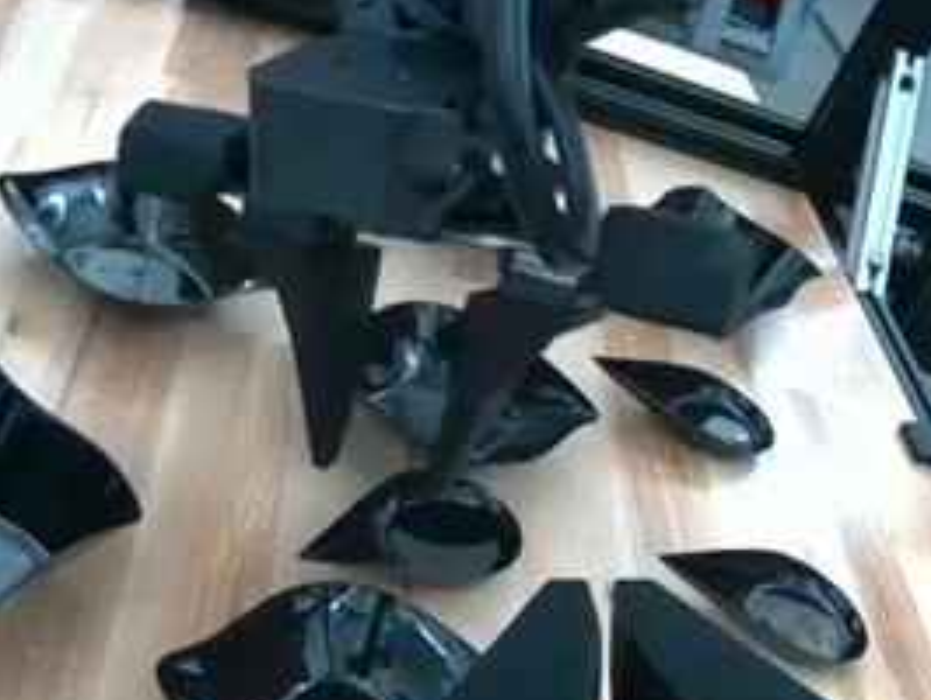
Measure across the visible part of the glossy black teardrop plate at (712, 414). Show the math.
Real size ≈ 8.7 cm
Edge pixels: (597, 358), (772, 445)
Size in pixels = sqrt((772 - 597)^2 + (445 - 358)^2) = 195 px
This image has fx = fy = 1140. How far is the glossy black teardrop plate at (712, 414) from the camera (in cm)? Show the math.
Distance = focal length * real size / size in pixels = 1140 * 8.7 / 195 = 50.9 cm
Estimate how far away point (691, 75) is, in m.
0.810
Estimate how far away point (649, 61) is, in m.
0.793
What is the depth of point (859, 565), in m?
0.481
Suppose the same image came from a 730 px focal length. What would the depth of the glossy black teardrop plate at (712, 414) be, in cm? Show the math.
Distance = focal length * real size / size in pixels = 730 * 8.7 / 195 = 32.6 cm
